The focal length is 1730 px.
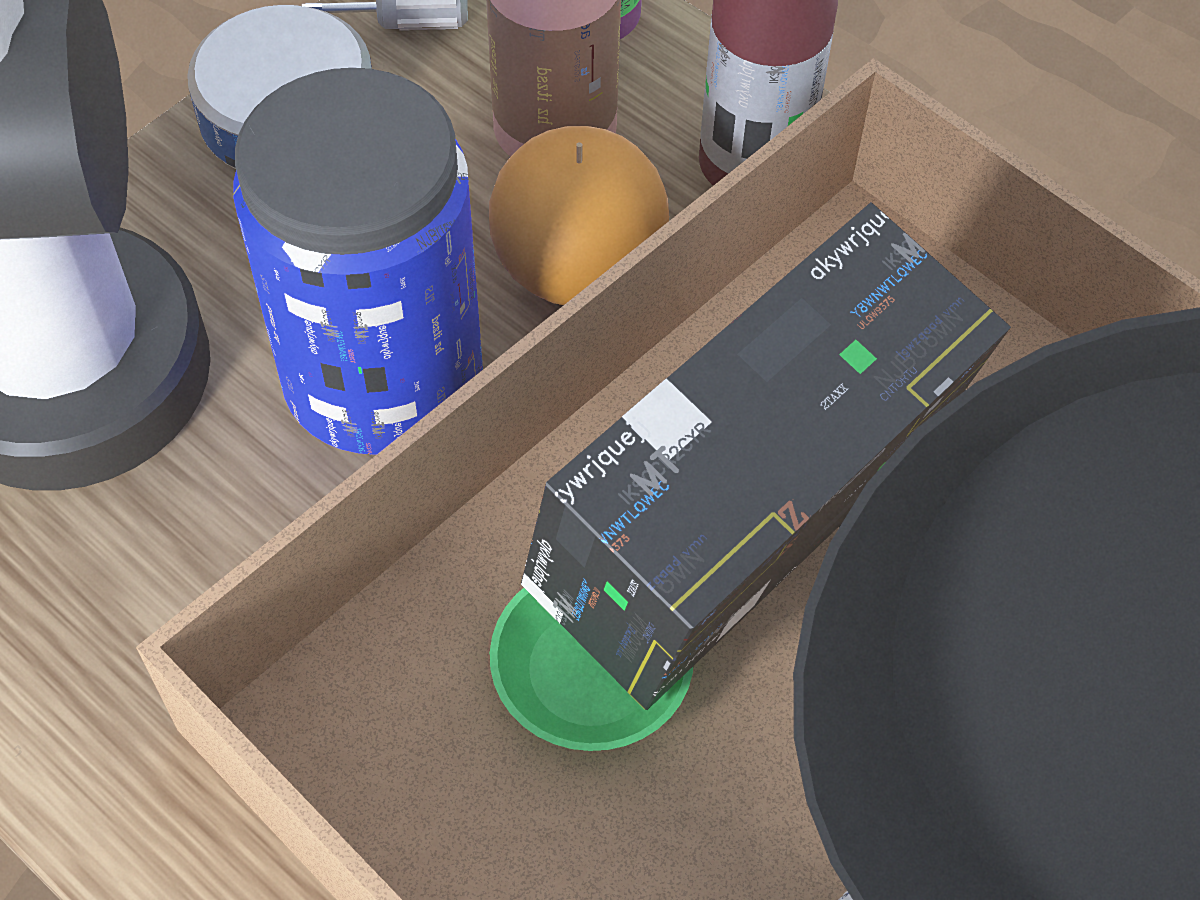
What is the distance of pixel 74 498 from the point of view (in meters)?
0.722

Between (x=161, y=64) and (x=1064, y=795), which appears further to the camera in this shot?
(x=161, y=64)

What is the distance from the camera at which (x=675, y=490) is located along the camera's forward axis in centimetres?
58.3

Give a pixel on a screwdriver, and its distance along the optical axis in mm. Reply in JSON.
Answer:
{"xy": [407, 13], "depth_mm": 849}

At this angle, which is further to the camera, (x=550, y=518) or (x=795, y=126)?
(x=795, y=126)

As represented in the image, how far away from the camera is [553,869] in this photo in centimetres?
63.8

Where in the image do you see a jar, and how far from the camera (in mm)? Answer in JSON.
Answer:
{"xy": [360, 251], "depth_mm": 618}

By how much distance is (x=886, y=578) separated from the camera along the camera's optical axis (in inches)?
20.74

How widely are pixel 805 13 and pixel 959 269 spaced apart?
0.144 meters

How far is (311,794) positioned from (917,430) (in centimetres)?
29.3

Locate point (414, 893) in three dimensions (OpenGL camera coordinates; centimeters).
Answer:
(-6.8, -16.2, -63.3)

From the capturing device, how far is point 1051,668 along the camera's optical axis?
0.534 metres

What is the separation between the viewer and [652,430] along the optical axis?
23.25 inches

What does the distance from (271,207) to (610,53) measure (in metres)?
0.220

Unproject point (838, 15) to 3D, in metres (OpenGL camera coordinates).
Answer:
(0.292, 0.531, -2.119)

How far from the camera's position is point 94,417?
0.701m

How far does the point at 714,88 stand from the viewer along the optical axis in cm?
76.6

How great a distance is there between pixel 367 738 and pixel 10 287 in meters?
0.216

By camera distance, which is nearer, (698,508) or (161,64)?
(698,508)
